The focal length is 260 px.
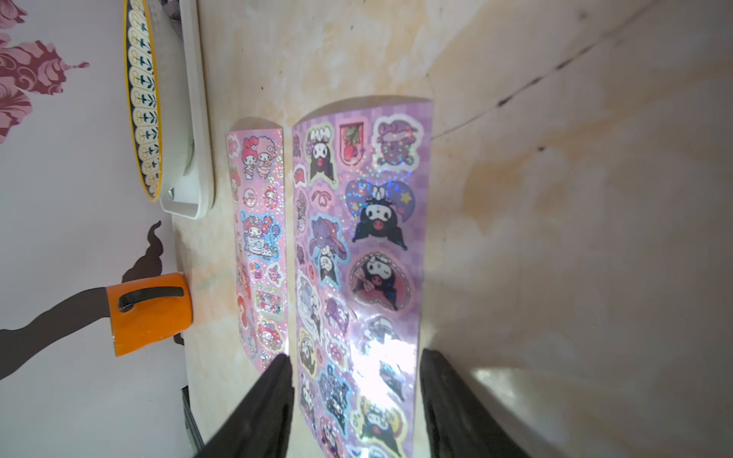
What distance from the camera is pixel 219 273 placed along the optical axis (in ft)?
0.866

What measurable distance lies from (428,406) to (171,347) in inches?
23.24

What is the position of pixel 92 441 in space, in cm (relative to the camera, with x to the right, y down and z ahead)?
(-44.9, 35.3, 43.7)

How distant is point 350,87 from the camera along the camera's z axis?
0.355 feet

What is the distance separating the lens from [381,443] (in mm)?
117

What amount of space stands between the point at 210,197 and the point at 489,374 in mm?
255

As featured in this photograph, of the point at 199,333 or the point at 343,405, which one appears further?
the point at 199,333

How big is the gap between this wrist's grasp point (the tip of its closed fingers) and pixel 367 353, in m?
0.021

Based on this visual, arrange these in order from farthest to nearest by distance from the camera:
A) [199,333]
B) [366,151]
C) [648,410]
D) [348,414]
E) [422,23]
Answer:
[199,333]
[348,414]
[366,151]
[422,23]
[648,410]

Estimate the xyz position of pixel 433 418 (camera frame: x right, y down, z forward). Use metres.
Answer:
(0.027, 0.066, 0.091)

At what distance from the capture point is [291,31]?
13.4 cm

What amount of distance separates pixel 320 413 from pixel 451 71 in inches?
6.71

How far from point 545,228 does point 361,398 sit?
106 millimetres

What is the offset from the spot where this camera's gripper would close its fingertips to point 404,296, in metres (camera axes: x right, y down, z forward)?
(0.017, -0.023, 0.004)

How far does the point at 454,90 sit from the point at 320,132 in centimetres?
6.6

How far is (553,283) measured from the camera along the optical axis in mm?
65

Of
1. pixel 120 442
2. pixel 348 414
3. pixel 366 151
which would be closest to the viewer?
pixel 366 151

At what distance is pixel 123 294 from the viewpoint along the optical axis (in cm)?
32.1

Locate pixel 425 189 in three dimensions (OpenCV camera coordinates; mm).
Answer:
(24, -10, 88)

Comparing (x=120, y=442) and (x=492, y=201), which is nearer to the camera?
(x=492, y=201)

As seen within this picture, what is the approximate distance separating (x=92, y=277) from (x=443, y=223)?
55.9 cm

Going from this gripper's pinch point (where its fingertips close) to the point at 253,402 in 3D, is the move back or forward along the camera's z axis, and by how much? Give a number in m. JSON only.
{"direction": "back", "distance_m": 0.024}

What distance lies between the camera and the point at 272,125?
15.8cm

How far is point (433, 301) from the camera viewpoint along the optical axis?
0.298 feet

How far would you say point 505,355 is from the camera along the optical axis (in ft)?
0.249

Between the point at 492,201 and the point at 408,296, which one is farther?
the point at 408,296

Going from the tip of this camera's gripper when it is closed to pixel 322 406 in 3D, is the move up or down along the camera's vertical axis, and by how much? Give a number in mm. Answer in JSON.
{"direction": "down", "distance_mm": 47}
